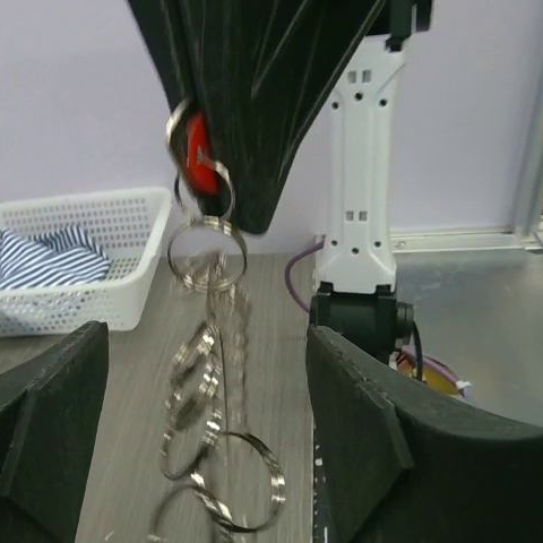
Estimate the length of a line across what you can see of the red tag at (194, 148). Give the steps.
True size ≈ 1.8 cm
Edge pixels: (188, 120), (205, 193)
Size in pixels = √((205 − 188)² + (193 − 120)²) = 75 px
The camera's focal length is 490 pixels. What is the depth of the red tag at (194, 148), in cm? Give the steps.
Depth = focal length × true size ÷ size in pixels = 490 × 1.8 ÷ 75 = 11.8 cm
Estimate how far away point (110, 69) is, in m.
0.684
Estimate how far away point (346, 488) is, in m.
0.103
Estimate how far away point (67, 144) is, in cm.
75.9
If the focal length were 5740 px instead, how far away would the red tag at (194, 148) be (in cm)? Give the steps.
Depth = focal length × true size ÷ size in pixels = 5740 × 1.8 ÷ 75 = 137.8 cm
